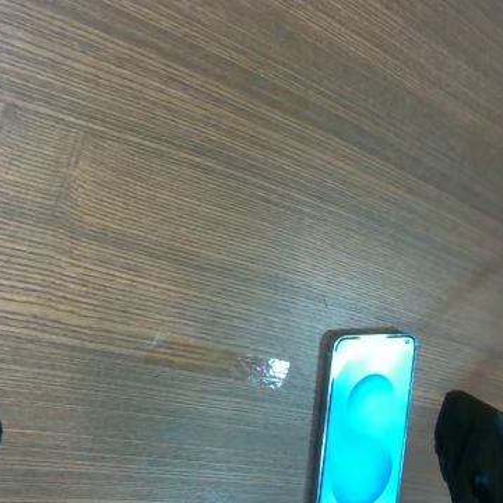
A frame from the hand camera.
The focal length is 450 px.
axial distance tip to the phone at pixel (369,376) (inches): 6.4
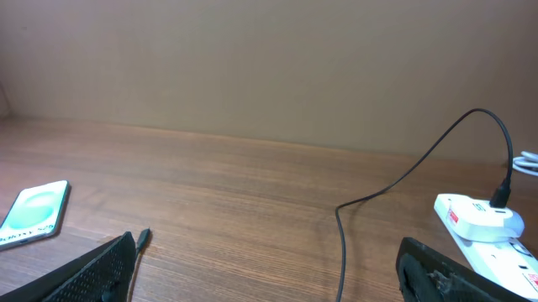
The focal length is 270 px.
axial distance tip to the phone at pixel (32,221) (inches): 9.0
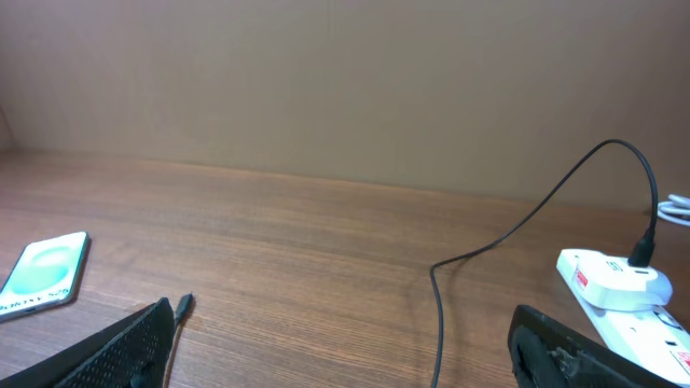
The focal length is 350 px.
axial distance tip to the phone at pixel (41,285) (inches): 9.0
